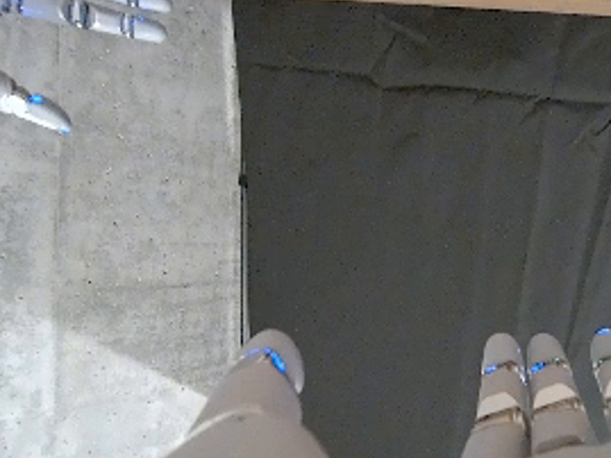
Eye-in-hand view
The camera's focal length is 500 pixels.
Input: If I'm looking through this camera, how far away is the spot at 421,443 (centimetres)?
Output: The spot at 421,443 sits about 85.0cm away.
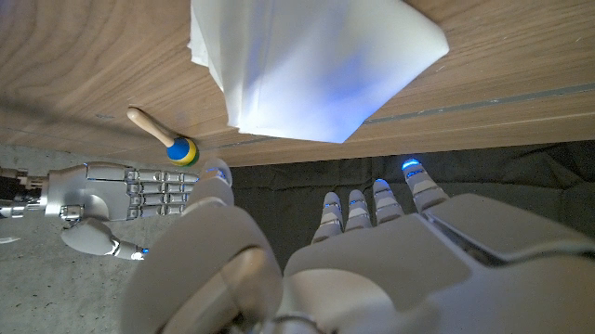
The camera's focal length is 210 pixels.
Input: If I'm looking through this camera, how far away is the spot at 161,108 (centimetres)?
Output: The spot at 161,108 sits about 28.6cm away.
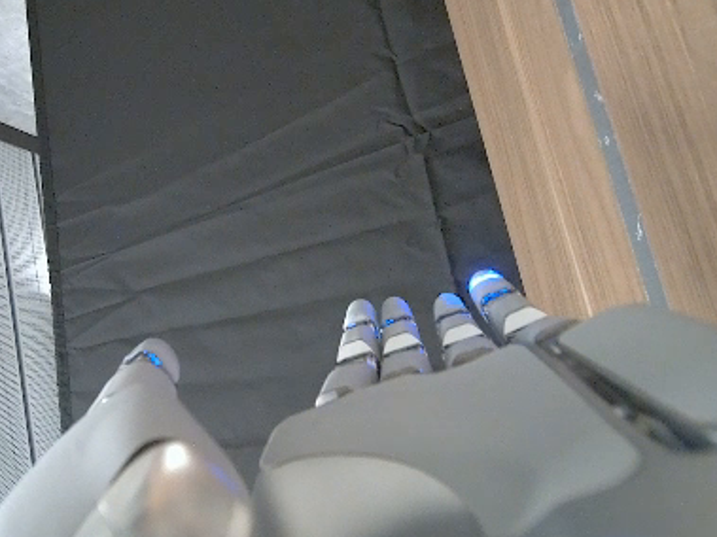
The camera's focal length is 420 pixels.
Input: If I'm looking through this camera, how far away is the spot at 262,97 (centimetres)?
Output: The spot at 262,97 sits about 70.9cm away.
